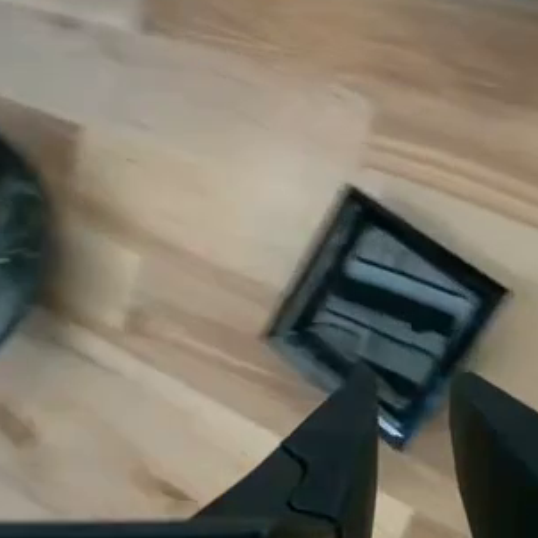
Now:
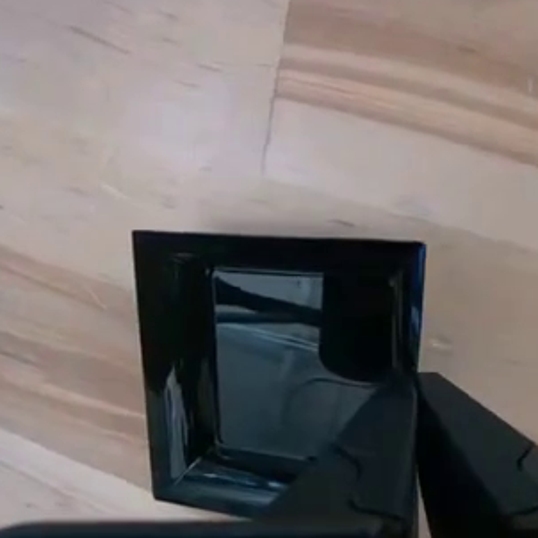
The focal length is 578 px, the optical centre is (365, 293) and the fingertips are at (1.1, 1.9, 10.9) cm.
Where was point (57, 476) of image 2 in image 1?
[183, 401]
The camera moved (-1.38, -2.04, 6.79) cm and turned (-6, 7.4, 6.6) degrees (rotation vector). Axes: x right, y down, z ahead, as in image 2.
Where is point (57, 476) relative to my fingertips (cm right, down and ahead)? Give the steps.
In image 1: (183, 401)
Lens distortion: small
Corrected for the turn = (183, 401) rotated by (6, -7.4, -6.6) degrees = (112, 368)
Parallax in y = 368 - 476 = -108 px
Pixels from centre = 368 - 293 = 75 px
Depth = (focal length * move down - pixels from centre * move ahead) / parallax = (578 * (-2.04) - 75 * 6.79) / (-108) = (-1179.12 - 509.25) / (-108) = -1688.37 / (-108) = 15.6 cm
Right of the camera = (x - centre x) * depth / focal length = (57 - 365) * 15.6 / 578 = -8.3 cm
Down from the camera = (y - centre y) * depth / focal length = (476 - 293) * 15.6 / 578 = 4.9 cm
Offset = (right, down, depth) - fingertips = (-8.3, 4.9, 15.6) - (1.1, 1.9, 10.9) = (-9.4, 3.0, 4.7) cm
Is that point where the fingertips would close? no
